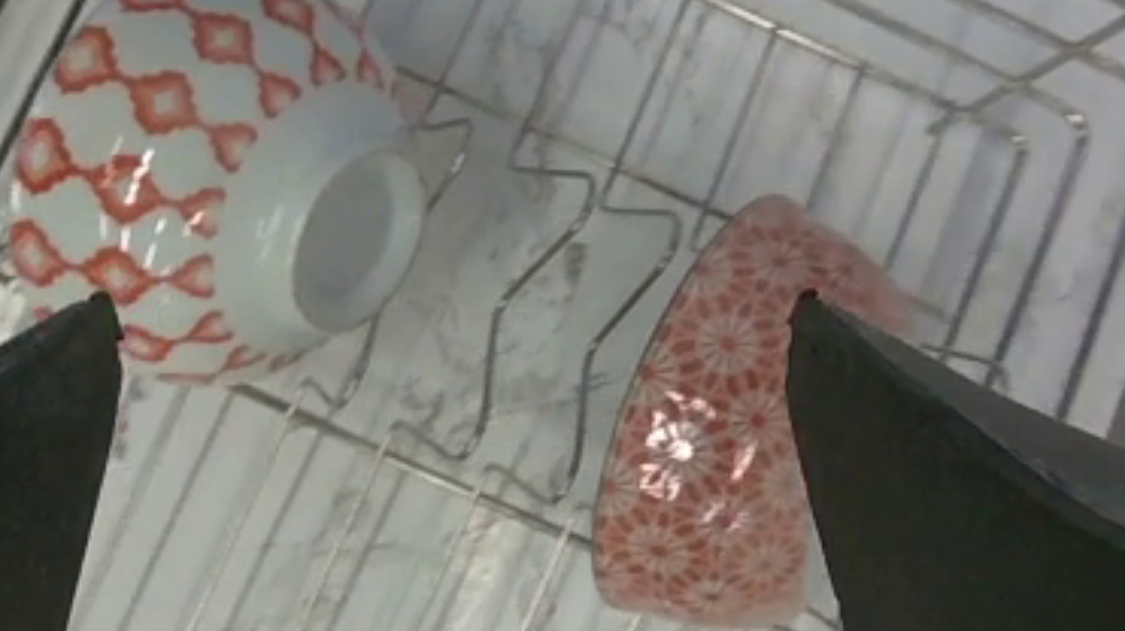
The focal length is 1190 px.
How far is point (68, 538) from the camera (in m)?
0.131
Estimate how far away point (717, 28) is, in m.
0.400
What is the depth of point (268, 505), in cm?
37.5
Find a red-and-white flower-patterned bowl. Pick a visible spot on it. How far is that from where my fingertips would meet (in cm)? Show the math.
Where the fingertips would meet: at (449, 335), depth ≈ 14.9 cm
Red-and-white flower-patterned bowl: at (701, 532), depth ≈ 26.5 cm
Forward = object depth − fingertip depth = 26.5 − 14.9 = 11.6 cm
Right of the fingertips ≈ 5.5 cm
Down from the fingertips ≈ 6.0 cm
Straight-line distance = √(forward² + right² + down²) = √(11.6² + 5.5² + 6.0²) = 14.2 cm
